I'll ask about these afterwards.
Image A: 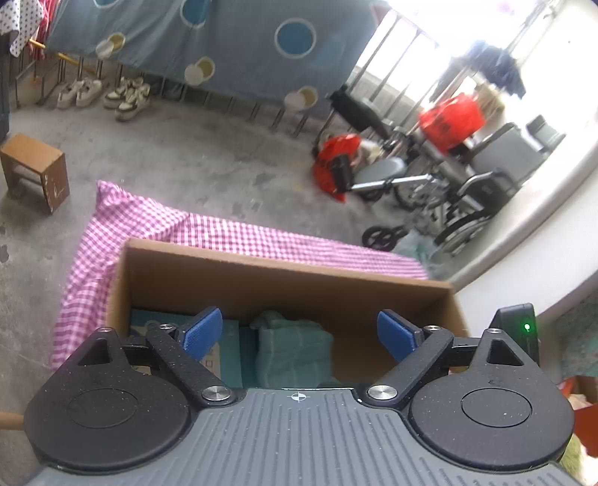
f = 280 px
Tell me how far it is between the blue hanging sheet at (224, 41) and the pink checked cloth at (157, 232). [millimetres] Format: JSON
{"result_mm": 1261}
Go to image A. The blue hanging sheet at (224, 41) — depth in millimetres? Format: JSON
{"result_mm": 1055}
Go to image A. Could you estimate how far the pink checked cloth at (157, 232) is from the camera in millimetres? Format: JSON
{"result_mm": 282}
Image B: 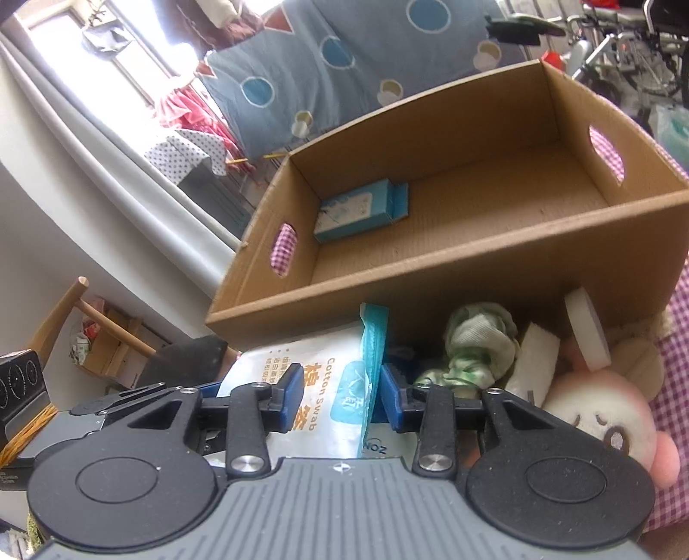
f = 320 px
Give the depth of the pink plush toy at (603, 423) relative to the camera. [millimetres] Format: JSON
{"result_mm": 104}
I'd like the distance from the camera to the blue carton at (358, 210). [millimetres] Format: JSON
{"result_mm": 399}
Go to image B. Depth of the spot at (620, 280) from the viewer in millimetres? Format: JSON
{"result_mm": 140}
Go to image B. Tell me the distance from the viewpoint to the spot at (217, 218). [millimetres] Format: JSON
{"result_mm": 1425}
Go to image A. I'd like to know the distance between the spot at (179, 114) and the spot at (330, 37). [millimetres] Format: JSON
{"result_mm": 862}
